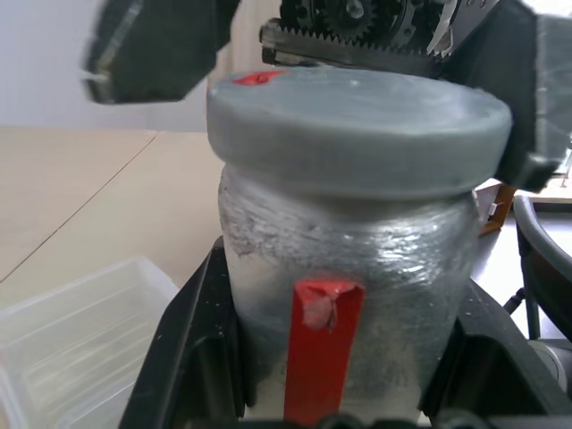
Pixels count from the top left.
Q1. Find the jar. Give the pixel, then the depth in cm.
A1. (x=357, y=276), 5 cm

Q2. From the viewpoint of this shot, is point (x=74, y=208) under 60 cm away?
A2. Yes

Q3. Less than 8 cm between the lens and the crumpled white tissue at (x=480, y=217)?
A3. I can't find the crumpled white tissue in this picture.

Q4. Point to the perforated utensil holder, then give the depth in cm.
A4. The camera can't see the perforated utensil holder from here.

Q5. How far does the camera sit from point (x=336, y=408)? In cm, please. Roughly is fine.
A5. Depth: 6 cm.

